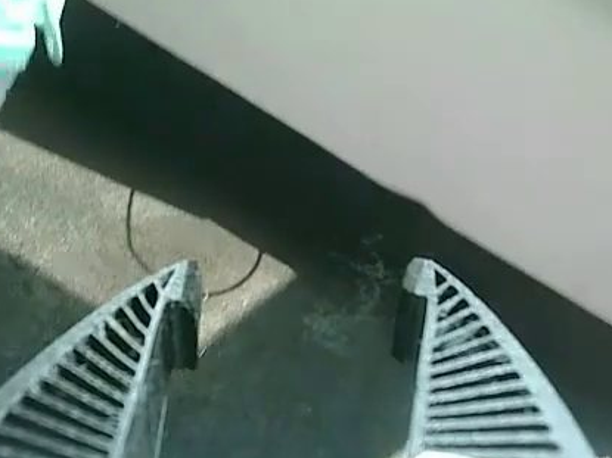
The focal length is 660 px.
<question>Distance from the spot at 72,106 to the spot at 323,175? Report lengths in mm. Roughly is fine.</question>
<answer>From the spot at 323,175 to the spot at 72,106 it is 199 mm.</answer>
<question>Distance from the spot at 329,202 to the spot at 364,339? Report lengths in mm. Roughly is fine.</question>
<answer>From the spot at 364,339 to the spot at 329,202 it is 110 mm.</answer>
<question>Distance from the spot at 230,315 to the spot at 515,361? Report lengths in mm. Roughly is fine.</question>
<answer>From the spot at 515,361 to the spot at 230,315 it is 347 mm.</answer>
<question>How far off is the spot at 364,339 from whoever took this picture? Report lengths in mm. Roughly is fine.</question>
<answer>From the viewpoint of this photo, the spot at 364,339 is 471 mm away.</answer>
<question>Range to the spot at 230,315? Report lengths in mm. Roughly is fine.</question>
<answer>Looking through the camera, the spot at 230,315 is about 440 mm away.</answer>
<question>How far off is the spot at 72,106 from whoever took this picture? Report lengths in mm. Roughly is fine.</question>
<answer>Looking through the camera, the spot at 72,106 is about 473 mm away.</answer>
